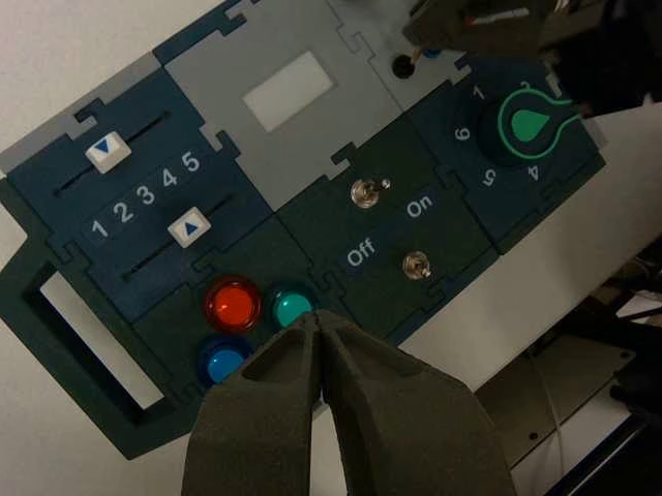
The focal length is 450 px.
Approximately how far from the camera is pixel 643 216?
44.0cm

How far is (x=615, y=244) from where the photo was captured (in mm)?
434

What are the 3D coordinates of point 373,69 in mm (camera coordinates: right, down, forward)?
(25, -105, 268)

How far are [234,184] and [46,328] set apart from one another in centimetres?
12.5

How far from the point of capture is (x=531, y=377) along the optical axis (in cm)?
61.5

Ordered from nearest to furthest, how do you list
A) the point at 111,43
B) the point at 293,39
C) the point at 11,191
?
the point at 11,191
the point at 293,39
the point at 111,43

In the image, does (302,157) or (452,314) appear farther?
(452,314)

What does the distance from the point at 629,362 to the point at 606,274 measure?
0.17 meters

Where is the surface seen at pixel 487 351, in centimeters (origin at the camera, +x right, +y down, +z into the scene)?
(13.4, 9.0, 40.0)

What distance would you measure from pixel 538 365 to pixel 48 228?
2.012ft

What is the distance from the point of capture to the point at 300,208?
25.6 cm

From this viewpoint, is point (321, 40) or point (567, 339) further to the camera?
point (567, 339)

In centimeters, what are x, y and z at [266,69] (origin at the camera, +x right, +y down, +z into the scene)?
(-3.7, -10.1, 25.0)

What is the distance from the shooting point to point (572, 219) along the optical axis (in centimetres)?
42.0

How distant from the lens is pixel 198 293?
0.24 m

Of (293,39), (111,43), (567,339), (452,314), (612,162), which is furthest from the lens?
(567,339)

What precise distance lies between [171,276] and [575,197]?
36.0 cm

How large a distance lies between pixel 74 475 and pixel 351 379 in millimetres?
318

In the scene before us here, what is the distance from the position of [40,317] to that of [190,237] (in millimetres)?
89

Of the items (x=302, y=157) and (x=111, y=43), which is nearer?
(x=302, y=157)

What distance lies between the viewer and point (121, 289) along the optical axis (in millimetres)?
229

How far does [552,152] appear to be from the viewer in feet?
0.99

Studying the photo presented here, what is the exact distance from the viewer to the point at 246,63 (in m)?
0.25
